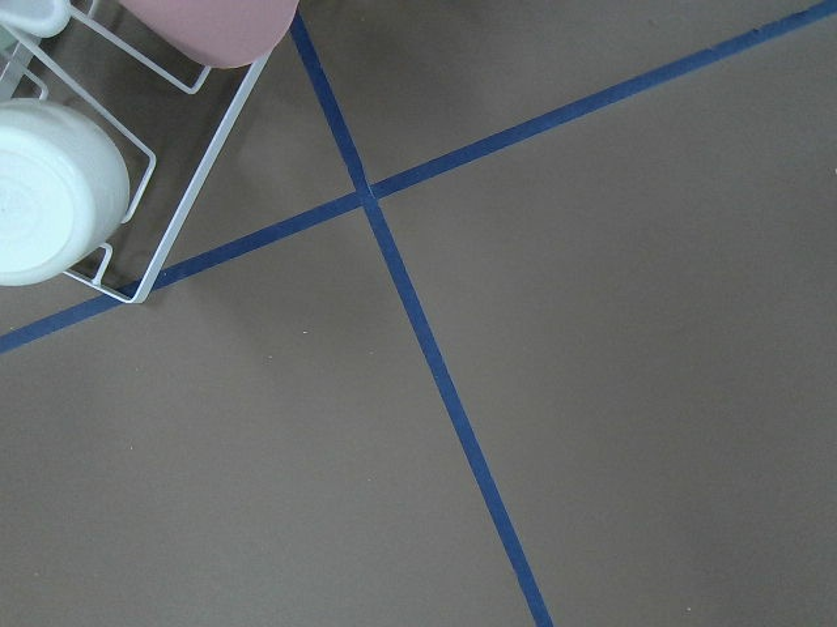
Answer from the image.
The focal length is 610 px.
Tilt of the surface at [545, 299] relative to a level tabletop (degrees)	0
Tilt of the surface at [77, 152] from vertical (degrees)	5
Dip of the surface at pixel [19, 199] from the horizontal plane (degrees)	26
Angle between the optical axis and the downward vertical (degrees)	2
